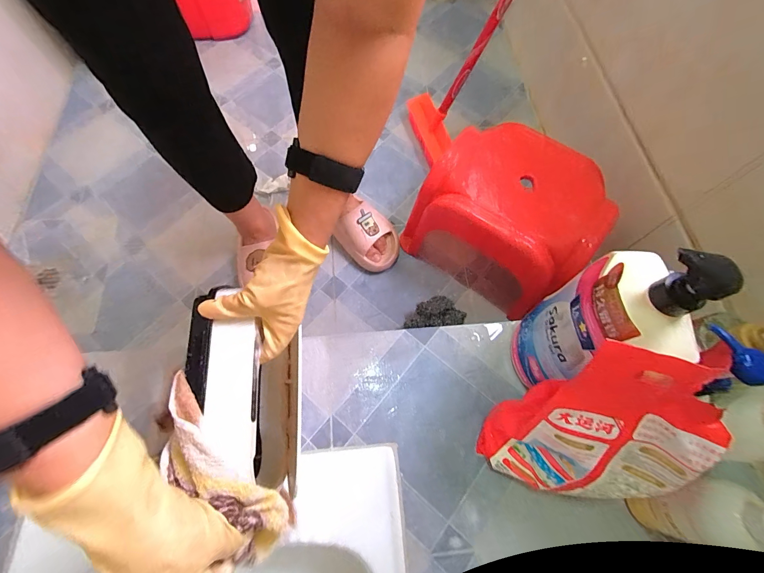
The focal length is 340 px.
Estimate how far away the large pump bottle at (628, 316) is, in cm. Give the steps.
Endpoints: (518, 325), (740, 290)
Actual size ≈ 26.5 cm
Size in pixels = √((740 - 518)² + (325 - 290)²) = 225 px
Distance = focal length × actual size / size in pixels = 340 × 26.5 / 225 = 40.0 cm
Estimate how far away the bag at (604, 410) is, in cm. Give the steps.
Endpoints: (477, 437), (733, 437)
Actual size ≈ 28.5 cm
Size in pixels = 733 - 477 = 256 px
Distance = focal length × actual size / size in pixels = 340 × 28.5 / 256 = 37.9 cm
